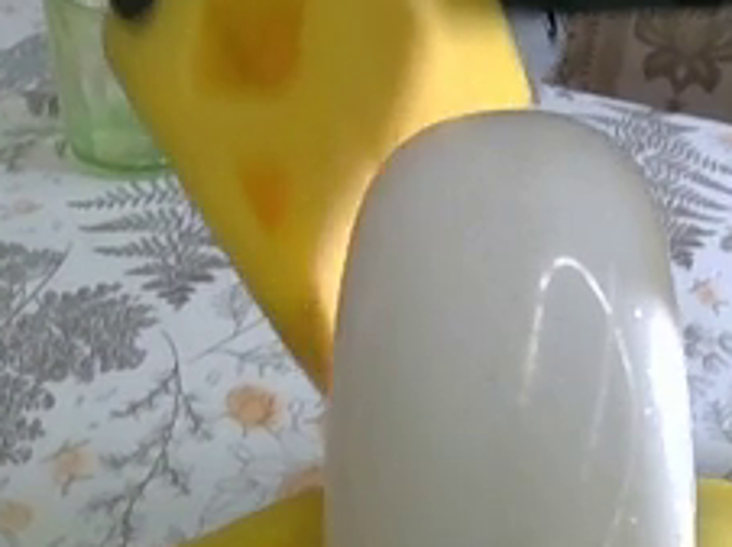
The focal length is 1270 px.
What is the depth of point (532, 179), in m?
0.071
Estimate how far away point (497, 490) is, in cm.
6.1
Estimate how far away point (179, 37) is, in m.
0.111
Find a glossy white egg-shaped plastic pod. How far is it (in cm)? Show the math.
Pixel: (513, 457)
Edges: (325, 491), (694, 491)
Span in the image = 694 - 325 = 369 px
Physical span: about 1.9 cm
Depth = focal length * physical span / span in the image = 1270 * 1.9 / 369 = 6.5 cm
